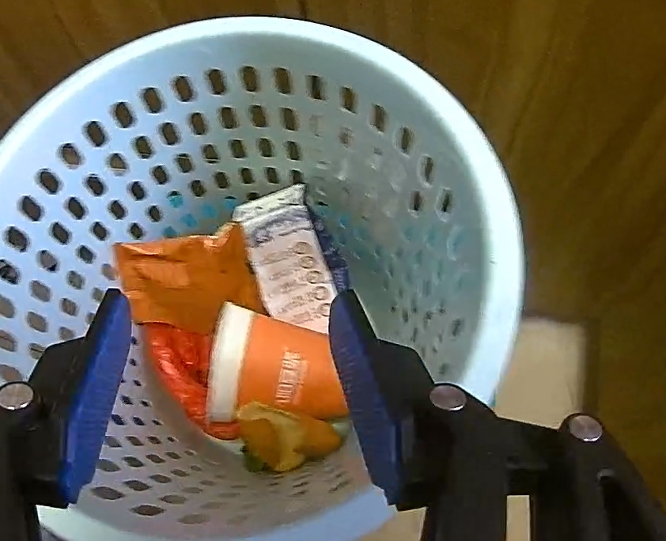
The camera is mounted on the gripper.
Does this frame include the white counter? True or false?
False.

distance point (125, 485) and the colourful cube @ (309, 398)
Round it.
I'd need a view that shows the colourful cube, and this one doesn't.

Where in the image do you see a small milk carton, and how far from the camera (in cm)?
(291, 259), 34 centimeters

